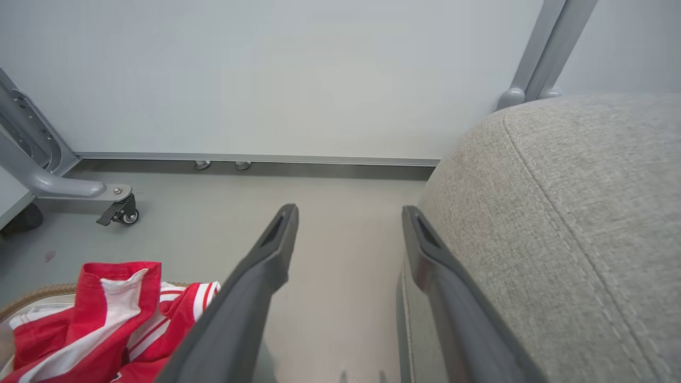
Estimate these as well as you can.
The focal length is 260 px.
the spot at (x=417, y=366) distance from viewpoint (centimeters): 23.0
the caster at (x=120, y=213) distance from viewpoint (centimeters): 50.2
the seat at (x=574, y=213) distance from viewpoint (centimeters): 12.5
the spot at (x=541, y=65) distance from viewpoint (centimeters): 40.8
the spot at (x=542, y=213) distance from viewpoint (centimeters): 13.6
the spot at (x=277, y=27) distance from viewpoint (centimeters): 39.2
